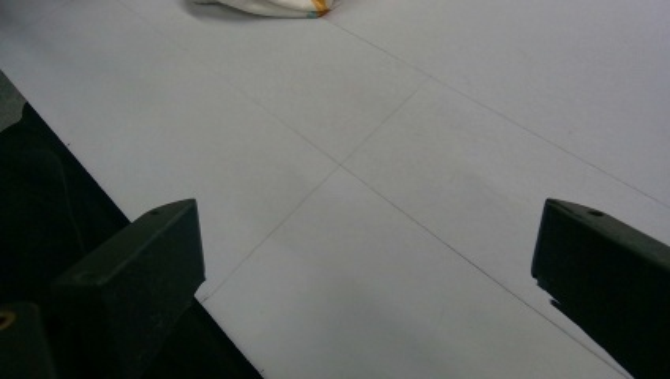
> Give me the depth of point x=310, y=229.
193mm
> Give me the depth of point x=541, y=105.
218mm
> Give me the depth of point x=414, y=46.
250mm
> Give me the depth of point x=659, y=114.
208mm
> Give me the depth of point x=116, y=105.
247mm
